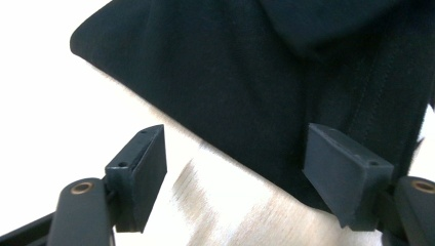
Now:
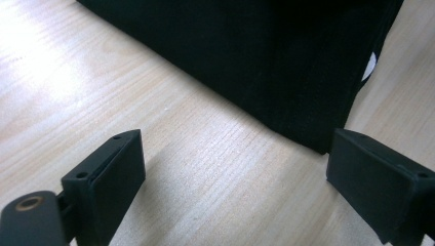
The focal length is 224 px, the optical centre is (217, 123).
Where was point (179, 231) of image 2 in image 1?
out of view
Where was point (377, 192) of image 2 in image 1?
on the gripper
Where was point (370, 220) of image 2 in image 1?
on the gripper
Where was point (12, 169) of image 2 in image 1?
out of view
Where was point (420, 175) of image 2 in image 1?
on the gripper
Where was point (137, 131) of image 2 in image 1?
on the gripper
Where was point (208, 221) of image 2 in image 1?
out of view
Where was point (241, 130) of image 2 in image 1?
hidden
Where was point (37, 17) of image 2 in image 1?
out of view
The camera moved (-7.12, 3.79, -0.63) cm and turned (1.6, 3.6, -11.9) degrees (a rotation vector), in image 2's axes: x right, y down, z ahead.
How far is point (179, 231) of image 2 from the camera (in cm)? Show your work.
In image 1: out of view, so can't triangulate
Depth: about 9.4 cm
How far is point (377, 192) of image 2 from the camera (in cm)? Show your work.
In image 1: it moves with the camera, so can't triangulate
Depth: about 6.5 cm
